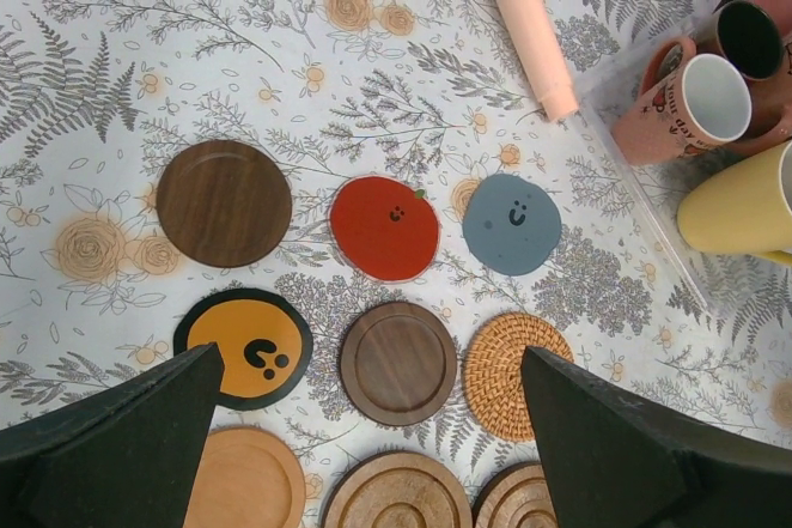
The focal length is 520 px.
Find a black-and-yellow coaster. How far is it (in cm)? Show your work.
Position in the image: (245, 320)
Edges: (207, 298), (289, 393)
Apparent size = sqrt((289 - 207)^2 + (393 - 298)^2) = 125 px
Real size ≈ 8.5 cm
Distance = focal length * real size / apparent size = 520 * 8.5 / 125 = 35.4 cm
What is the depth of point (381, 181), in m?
0.390
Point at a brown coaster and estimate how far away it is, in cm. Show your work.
Position in the image: (397, 353)
Edges: (398, 303), (398, 425)
Apparent size = 425 - 303 = 122 px
Real size ≈ 8.8 cm
Distance = focal length * real size / apparent size = 520 * 8.8 / 122 = 37.5 cm
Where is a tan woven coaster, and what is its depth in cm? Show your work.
Position in the image: (513, 332)
Edges: (484, 426), (538, 318)
Apparent size = sqrt((538 - 484)^2 + (426 - 318)^2) = 121 px
Real size ≈ 9.6 cm
Distance = focal length * real size / apparent size = 520 * 9.6 / 121 = 41.3 cm
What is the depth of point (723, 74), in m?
0.391
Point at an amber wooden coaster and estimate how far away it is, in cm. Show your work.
Position in the image: (397, 527)
Edges: (327, 513), (470, 513)
Apparent size = 470 - 327 = 143 px
Real size ≈ 10.5 cm
Distance = focal length * real size / apparent size = 520 * 10.5 / 143 = 38.2 cm
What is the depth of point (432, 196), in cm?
40.4
